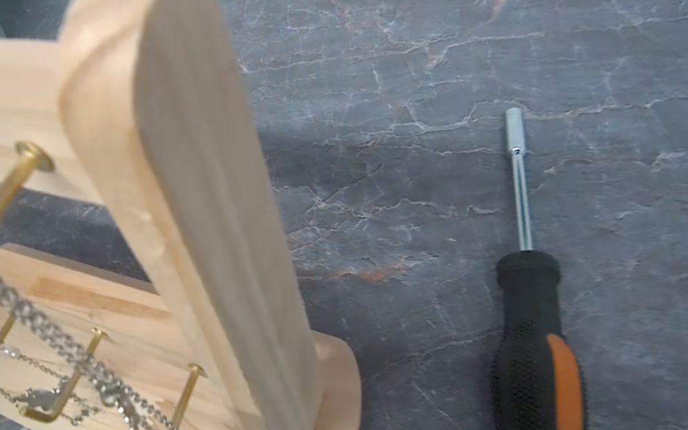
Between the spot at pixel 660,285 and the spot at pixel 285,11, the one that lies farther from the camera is the spot at pixel 285,11.
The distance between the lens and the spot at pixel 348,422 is 8.0 inches.
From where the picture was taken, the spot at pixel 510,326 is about 8.5 inches away.
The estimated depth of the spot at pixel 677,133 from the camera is 11.9 inches.
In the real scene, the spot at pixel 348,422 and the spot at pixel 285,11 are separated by 12.9 inches, point to point.
